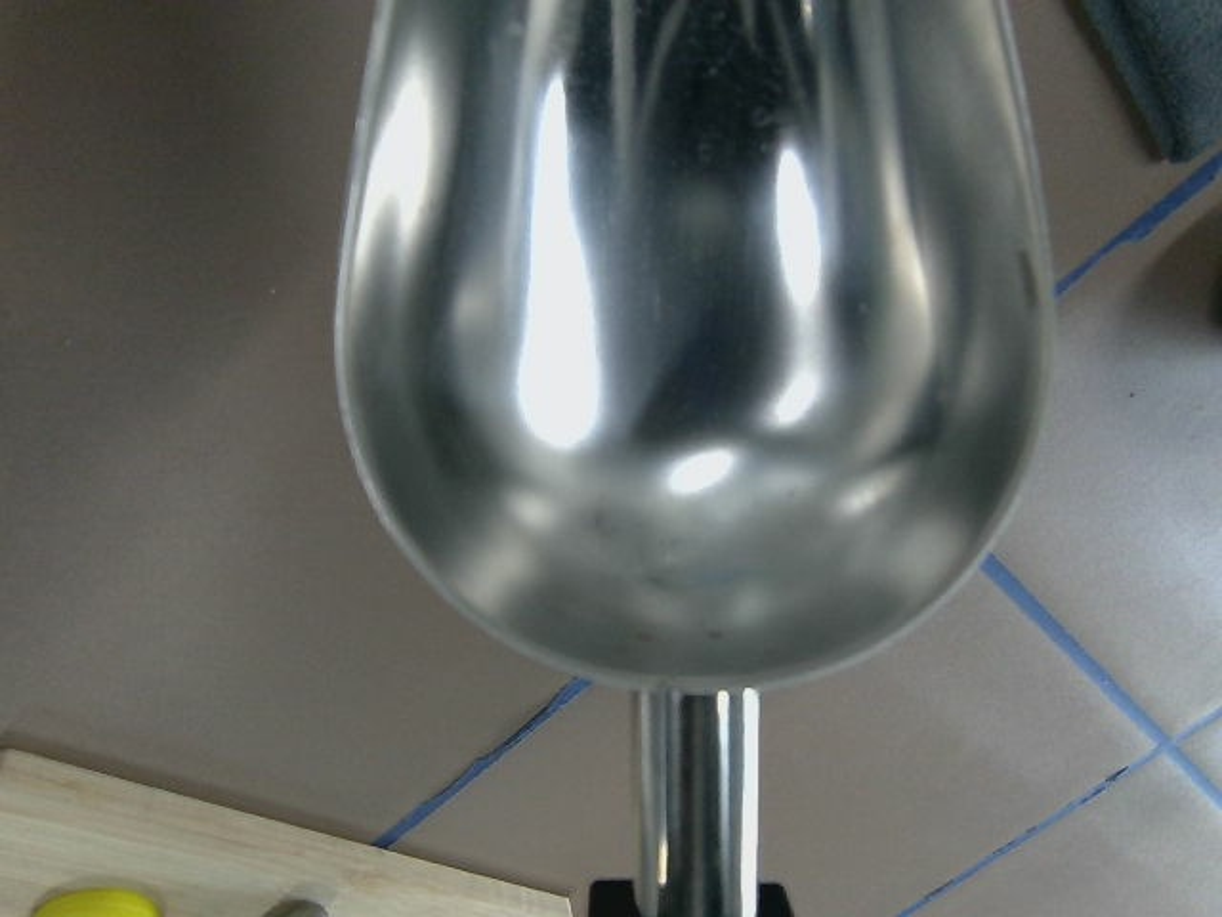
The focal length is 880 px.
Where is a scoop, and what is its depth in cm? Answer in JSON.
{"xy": [697, 325], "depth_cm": 14.9}
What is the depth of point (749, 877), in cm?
11.1
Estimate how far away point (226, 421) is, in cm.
31.7
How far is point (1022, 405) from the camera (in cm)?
15.0
